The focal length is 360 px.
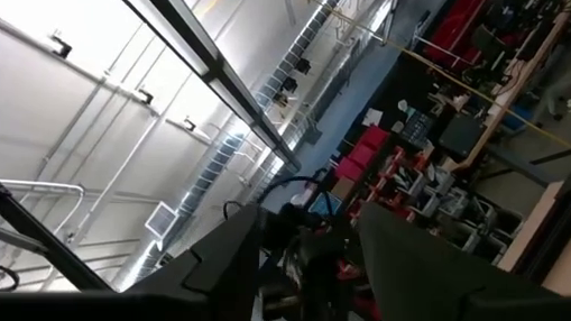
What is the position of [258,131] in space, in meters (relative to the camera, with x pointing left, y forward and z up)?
(0.281, 3.740, 0.295)

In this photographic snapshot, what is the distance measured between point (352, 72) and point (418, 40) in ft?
2.956

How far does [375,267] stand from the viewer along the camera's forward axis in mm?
94

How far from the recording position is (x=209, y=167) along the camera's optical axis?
399.8 centimetres

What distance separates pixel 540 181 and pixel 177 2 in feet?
7.998

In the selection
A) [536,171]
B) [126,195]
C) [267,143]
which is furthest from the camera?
[267,143]

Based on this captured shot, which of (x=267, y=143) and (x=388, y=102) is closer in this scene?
(x=267, y=143)

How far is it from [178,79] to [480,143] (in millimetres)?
2396

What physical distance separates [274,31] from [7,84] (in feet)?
8.332

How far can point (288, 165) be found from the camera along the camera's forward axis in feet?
16.148

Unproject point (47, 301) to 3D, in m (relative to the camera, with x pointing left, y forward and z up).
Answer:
(0.023, 0.034, -0.014)

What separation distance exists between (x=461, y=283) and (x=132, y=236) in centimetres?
446.8

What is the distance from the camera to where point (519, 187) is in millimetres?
3261

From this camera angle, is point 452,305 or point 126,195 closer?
point 452,305

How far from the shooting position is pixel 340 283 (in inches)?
20.10

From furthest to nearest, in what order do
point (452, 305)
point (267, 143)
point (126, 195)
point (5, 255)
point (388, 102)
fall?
point (388, 102) > point (267, 143) > point (126, 195) > point (5, 255) > point (452, 305)

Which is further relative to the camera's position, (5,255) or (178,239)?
(178,239)

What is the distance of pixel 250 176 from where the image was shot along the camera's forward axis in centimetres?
483.5

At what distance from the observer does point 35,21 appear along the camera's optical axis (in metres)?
1.893

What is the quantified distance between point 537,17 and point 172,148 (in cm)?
322.2

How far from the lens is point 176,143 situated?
12.091 feet

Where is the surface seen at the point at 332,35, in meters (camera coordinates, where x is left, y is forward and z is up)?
(-0.599, 4.655, 1.604)

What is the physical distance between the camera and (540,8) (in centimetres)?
253.5
